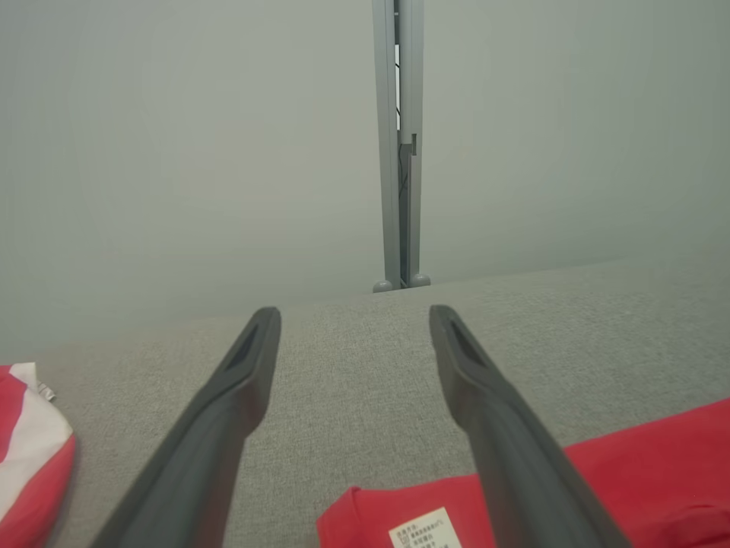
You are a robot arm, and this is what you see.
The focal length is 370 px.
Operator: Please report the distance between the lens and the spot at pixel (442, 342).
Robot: Depth: 9.3 centimetres.
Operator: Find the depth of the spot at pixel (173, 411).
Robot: Looks like 26.6 centimetres.
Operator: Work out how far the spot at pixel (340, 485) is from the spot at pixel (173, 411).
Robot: Around 14.3 centimetres.
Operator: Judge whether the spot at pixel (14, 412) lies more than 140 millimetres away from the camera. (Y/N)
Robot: Y
